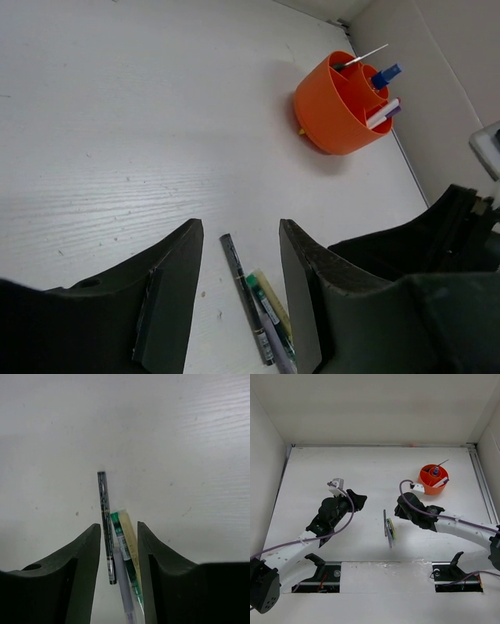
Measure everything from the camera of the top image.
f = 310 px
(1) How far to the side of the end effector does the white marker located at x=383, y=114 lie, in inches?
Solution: The lateral shift required before the jaws line up with the white marker located at x=383, y=114 is 8 in to the right.
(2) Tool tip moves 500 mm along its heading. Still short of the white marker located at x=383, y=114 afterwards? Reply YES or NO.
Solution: NO
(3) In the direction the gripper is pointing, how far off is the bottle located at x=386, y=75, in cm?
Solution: In the gripper's forward direction, the gap from the tips to the bottle located at x=386, y=75 measures 31 cm.
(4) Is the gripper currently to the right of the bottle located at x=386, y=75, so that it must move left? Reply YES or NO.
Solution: NO
